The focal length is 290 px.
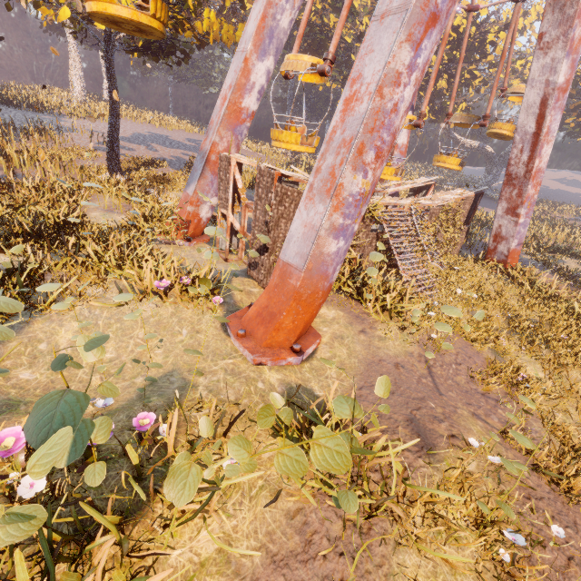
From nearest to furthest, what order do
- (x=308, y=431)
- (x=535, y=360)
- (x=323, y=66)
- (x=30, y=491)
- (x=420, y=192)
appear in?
(x=30, y=491)
(x=308, y=431)
(x=323, y=66)
(x=535, y=360)
(x=420, y=192)

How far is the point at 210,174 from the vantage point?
1254 cm

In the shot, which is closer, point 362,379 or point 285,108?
point 362,379

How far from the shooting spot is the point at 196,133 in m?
46.5

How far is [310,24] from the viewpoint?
3169 cm

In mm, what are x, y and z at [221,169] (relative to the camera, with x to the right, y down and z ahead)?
(-2660, -4641, 11125)

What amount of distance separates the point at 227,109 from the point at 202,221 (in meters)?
4.68

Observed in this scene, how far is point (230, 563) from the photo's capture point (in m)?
3.89

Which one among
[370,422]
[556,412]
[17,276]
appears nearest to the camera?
[370,422]

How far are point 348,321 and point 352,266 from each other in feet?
12.9

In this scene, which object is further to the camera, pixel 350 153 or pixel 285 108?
pixel 285 108

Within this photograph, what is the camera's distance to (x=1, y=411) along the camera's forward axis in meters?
5.04

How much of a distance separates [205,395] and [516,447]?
6438 millimetres

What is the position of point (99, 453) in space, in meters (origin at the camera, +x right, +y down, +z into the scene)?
(-2.70, 2.30, 4.10)

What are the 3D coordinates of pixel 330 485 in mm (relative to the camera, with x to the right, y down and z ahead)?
(595, 2867, 4277)

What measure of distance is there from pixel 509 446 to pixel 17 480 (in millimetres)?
8268

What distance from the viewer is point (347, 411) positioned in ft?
11.8

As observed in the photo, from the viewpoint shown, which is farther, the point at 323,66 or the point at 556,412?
the point at 323,66

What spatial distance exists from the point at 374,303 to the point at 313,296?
320 cm

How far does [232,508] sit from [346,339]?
210 inches

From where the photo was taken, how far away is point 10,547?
2.75 m

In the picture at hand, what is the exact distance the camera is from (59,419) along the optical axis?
2.33m

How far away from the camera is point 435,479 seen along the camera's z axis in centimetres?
479
